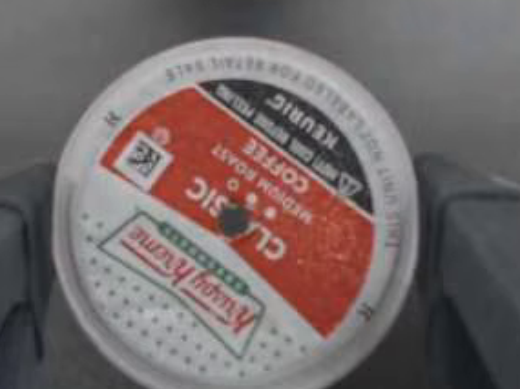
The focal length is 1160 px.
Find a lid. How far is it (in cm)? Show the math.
Location: (238, 209)
Edge pixels: (53, 223), (416, 223)
Apparent span = 416 - 53 = 363 px
True span ≈ 3.8 cm
Depth = focal length × true span / apparent span = 1160 × 3.8 / 363 = 12.1 cm
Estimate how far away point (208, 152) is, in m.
0.121
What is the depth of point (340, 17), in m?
0.478
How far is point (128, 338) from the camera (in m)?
0.121
